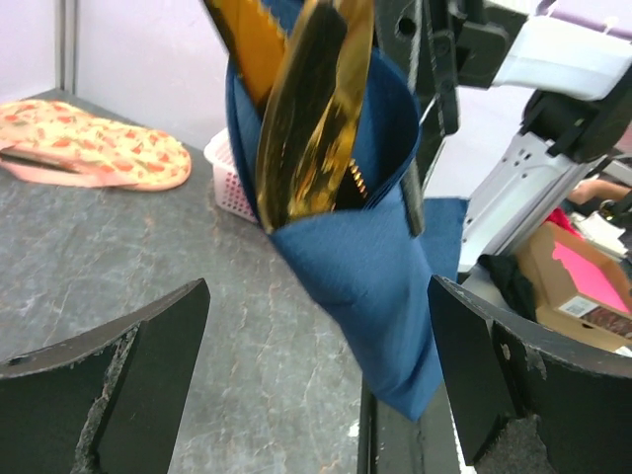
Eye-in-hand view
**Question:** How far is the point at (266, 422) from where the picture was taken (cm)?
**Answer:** 42.6 cm

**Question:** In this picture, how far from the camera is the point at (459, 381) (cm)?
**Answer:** 11.7 cm

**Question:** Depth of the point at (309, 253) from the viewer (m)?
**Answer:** 0.101 m

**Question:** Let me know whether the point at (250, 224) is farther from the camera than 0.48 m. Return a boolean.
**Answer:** True

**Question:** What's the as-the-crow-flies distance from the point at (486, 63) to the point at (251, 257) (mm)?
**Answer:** 443 mm

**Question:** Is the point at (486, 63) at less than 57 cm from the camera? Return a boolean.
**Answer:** True

